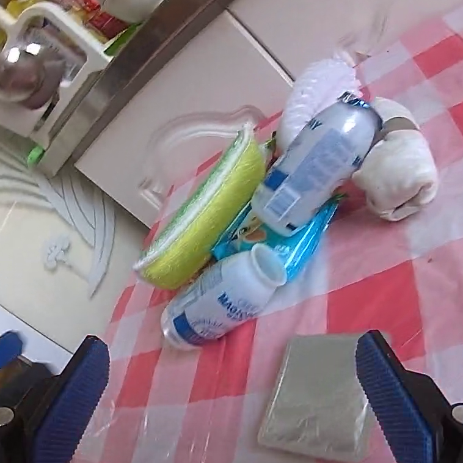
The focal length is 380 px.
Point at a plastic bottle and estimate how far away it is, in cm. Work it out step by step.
Pixel: (235, 288)
Edge pixels: (206, 270), (237, 325)
Span in pixels = √((237 − 206)² + (325 − 270)²) = 63 px
Physical span ≈ 4.0 cm
Depth = focal length × physical span / span in pixels = 380 × 4.0 / 63 = 24.1 cm
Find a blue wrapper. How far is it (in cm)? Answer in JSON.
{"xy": [245, 230], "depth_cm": 28.4}
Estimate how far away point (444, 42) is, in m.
0.274
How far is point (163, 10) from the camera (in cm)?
36.4
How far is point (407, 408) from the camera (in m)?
0.075
